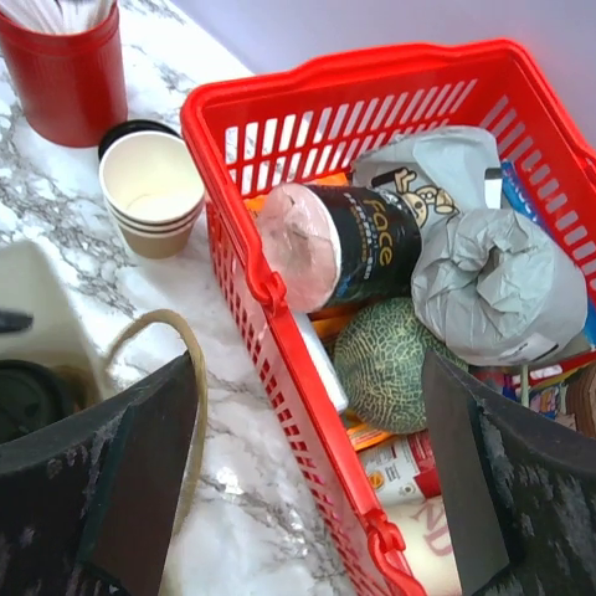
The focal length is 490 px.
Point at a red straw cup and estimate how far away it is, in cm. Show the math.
Pixel: (68, 77)
Edge pixels: (12, 75), (122, 65)
Size in pixels = sqrt((122 - 12)^2 + (75 - 65)^2) = 110 px
Real size ≈ 9.9 cm
Depth = focal length * real size / size in pixels = 490 * 9.9 / 110 = 44.1 cm
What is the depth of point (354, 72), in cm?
36.9
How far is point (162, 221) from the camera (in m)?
0.411
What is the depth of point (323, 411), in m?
0.280
